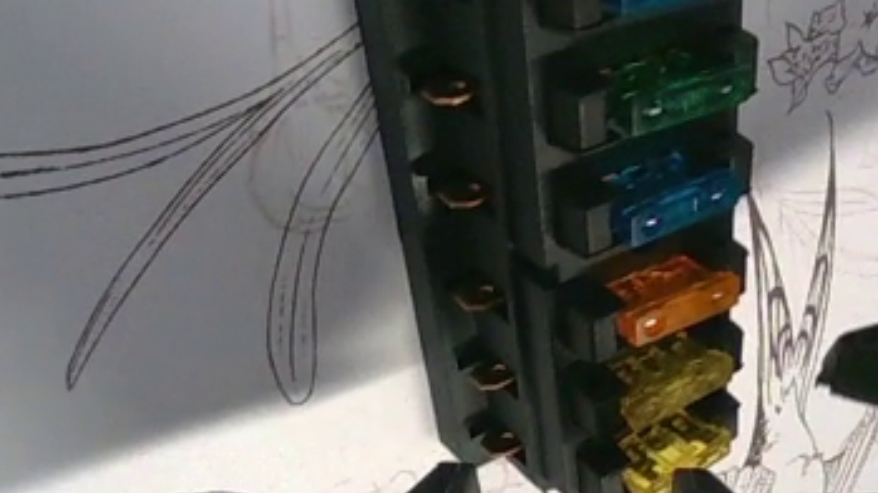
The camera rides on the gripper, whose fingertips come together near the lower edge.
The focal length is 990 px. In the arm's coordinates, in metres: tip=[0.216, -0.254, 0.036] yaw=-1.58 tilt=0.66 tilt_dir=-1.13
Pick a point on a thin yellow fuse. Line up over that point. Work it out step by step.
Thin yellow fuse: pixel (667, 376)
Where the gripper would land: (487, 430)
Gap right in the picture ≈ 0.021 m
Gap up in the picture ≈ 0.014 m
Picture right, in the arm's axes = (cos(yaw), sin(yaw)) = (cos(-1.58), sin(-1.58)) = (-0.009, -1.000)
Picture up, in the arm's axes = (-sin(yaw), cos(yaw)) = (1.000, -0.009)
Move = gap right × picture right + gap up × picture up = 0.021 × (-0.009, -1.000) + 0.014 × (1.000, -0.009) = (0.014, -0.021) m
Goal = tip + move = (0.216, -0.254) + (0.014, -0.021) = (0.230, -0.275) m
Distance to move = √(0.014² + (-0.021)²) = 0.025 m
Lined up before moving (within 0.02 m)? 0.025 ≥ 0.02, so no
